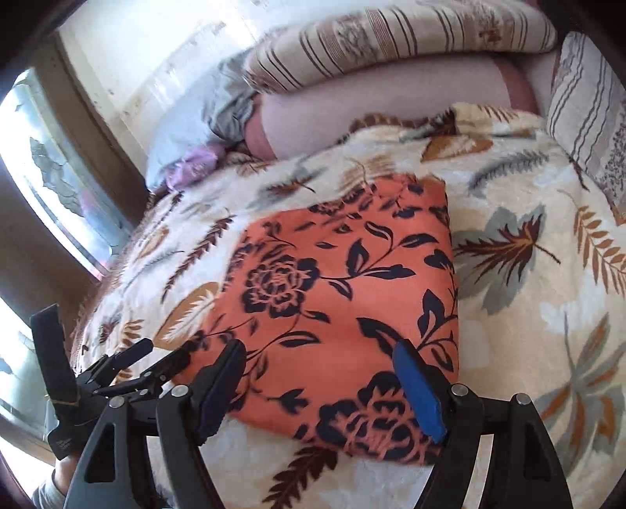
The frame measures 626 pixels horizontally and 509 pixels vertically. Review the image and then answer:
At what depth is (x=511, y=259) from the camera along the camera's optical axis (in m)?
0.175

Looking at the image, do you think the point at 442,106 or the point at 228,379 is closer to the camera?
the point at 228,379

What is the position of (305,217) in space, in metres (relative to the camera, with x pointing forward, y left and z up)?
(0.253, 0.012, 0.061)

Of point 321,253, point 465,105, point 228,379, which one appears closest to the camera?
point 228,379

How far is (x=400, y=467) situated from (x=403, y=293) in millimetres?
120

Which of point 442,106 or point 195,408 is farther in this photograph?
point 442,106

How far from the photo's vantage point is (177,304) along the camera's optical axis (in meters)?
0.322

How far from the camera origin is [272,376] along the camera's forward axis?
0.485 feet

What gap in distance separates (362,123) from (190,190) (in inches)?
20.42

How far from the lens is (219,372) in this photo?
8.4 centimetres

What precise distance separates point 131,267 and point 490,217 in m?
0.752

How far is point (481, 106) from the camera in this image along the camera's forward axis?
0.307 meters

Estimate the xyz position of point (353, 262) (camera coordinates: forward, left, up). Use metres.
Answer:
(0.187, -0.029, 0.010)

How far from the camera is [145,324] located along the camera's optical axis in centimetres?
32.0

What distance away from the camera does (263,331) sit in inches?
6.99

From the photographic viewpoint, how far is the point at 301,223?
0.815ft

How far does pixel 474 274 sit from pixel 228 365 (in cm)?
20.9

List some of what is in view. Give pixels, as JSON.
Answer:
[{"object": "window", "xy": [59, 176]}]
